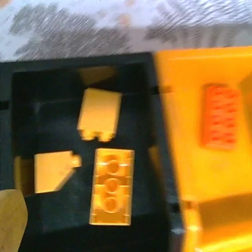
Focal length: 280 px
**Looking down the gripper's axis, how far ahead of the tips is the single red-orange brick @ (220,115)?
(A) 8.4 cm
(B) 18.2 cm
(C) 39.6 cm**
B

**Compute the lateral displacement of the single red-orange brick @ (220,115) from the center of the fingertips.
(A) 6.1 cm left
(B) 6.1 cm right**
B

